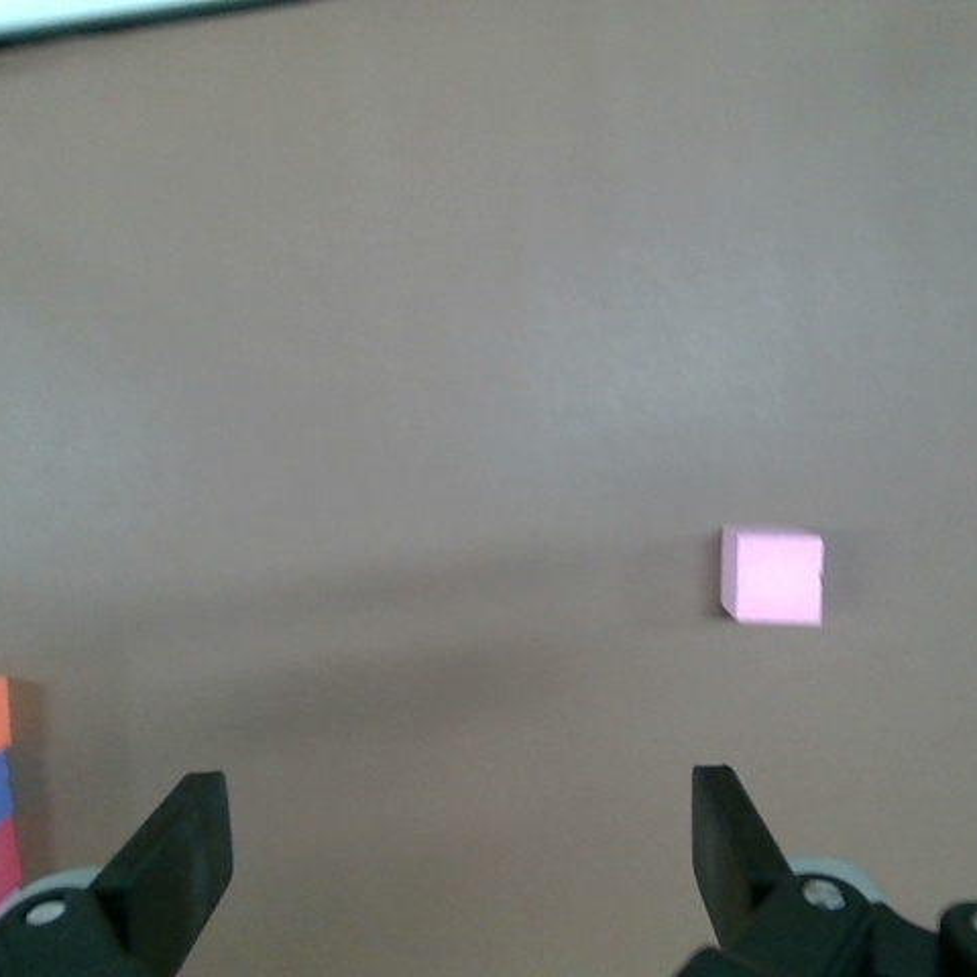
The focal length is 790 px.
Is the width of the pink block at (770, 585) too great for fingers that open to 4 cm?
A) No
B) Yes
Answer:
B) Yes
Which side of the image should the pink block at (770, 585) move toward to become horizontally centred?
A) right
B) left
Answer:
B) left
